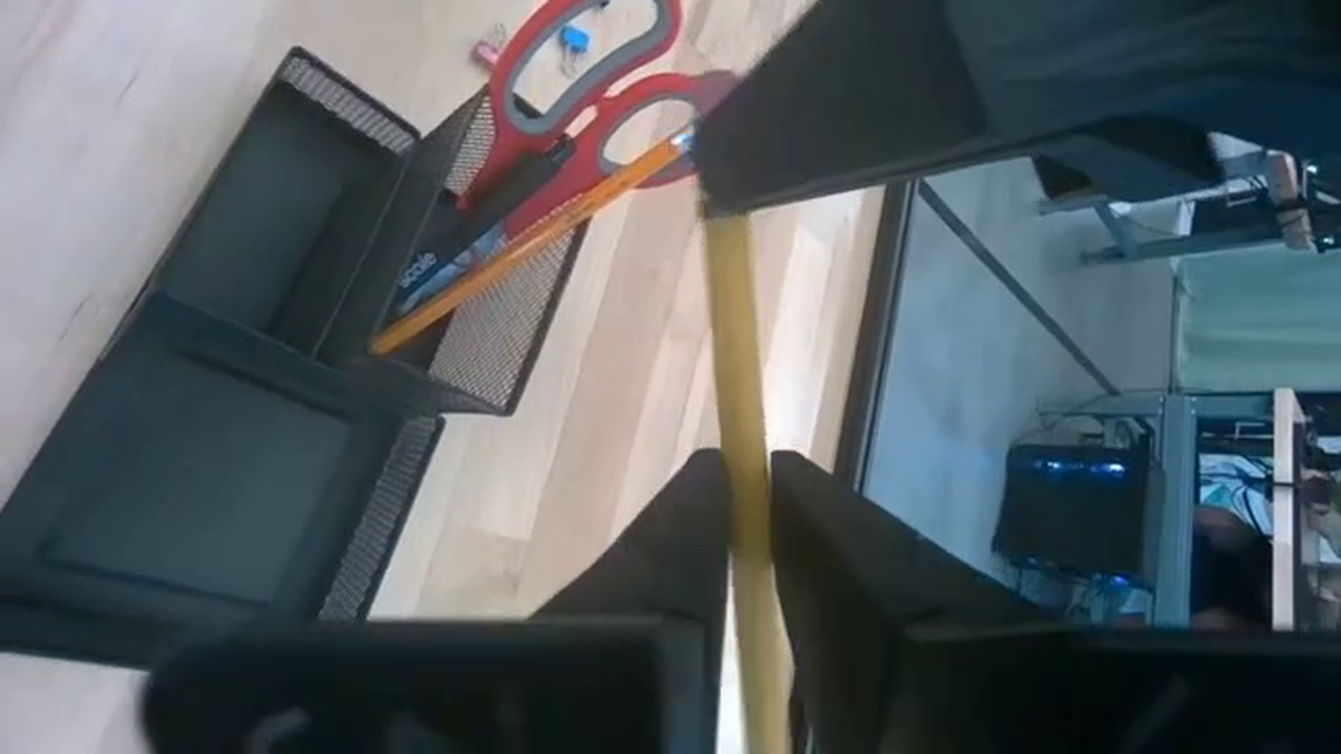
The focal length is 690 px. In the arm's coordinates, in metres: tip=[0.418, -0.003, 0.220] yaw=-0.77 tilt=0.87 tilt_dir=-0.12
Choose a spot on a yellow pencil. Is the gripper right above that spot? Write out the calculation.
Yellow pencil: at (526, 227)
Going straight down, the gripper lands at: (308, 470)
Gap right in the image: about 0.045 m
Gap up in the image: about 0.090 m
Image right, in the arm's axes = (cos(yaw), sin(yaw)) = (cos(-0.77), sin(-0.77)) = (0.718, -0.696)
Image up, in the arm's axes = (-sin(yaw), cos(yaw)) = (0.696, 0.718)
Move = gap right * image right + gap up * image up = 0.045 * (0.718, -0.696) + 0.090 * (0.696, 0.718) = (0.095, 0.033) m
New position = tip + move = (0.418, -0.003) + (0.095, 0.033) = (0.513, 0.030) m
Length of the move = sqrt(0.095^2 + 0.033^2) = 0.101 m
Lined up (within 0.02 m)? 0.101 >= 0.02, so no
